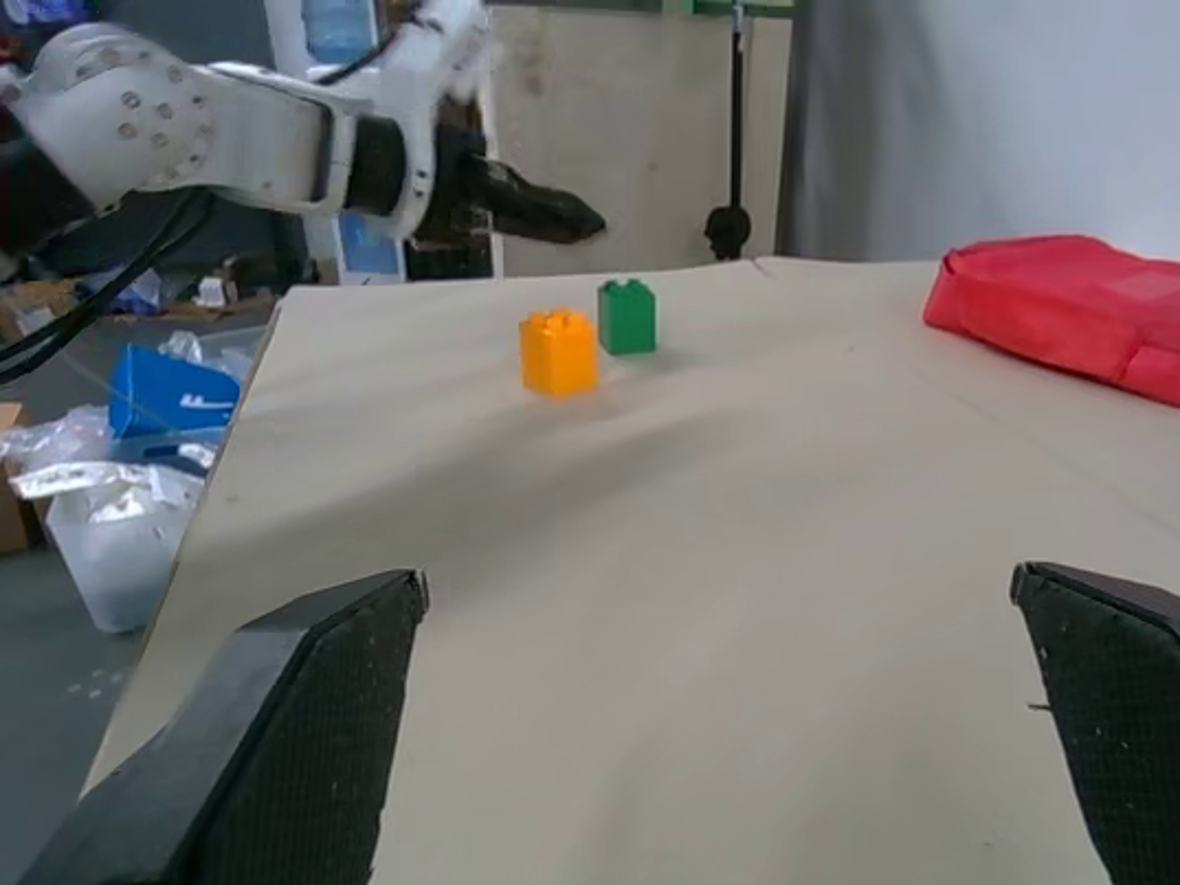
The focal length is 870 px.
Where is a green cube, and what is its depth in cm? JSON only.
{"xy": [625, 301], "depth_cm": 54.3}
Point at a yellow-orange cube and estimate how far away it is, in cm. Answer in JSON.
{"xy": [557, 341], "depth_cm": 46.9}
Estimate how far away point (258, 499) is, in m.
0.372
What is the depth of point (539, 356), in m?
0.478
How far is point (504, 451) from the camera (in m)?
0.421
